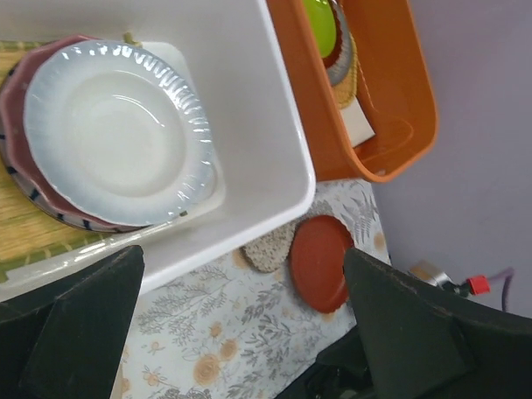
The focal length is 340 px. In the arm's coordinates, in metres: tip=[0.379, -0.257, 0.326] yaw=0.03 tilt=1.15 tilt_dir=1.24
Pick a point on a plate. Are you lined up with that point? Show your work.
Plate: pixel (117, 127)
Where the gripper would land if it went straight down: (78, 259)
Error right in the image ≈ 0.011 m
Error up in the image ≈ 0.135 m
Image right, in the arm's axes = (cos(yaw), sin(yaw)) = (cos(0.03), sin(0.03)) = (1.000, 0.030)
Image up, in the arm's axes = (-sin(yaw), cos(yaw)) = (-0.030, 1.000)
Move = error right × image right + error up × image up = 0.011 × (1.000, 0.030) + 0.135 × (-0.030, 1.000) = (0.007, 0.135) m
Target = tip + move = (0.379, -0.257) + (0.007, 0.135) = (0.386, -0.122) m
Distance to move = √(0.007² + 0.135²) = 0.135 m
Lined up (within 0.02 m)? 0.135 ≥ 0.02, so no
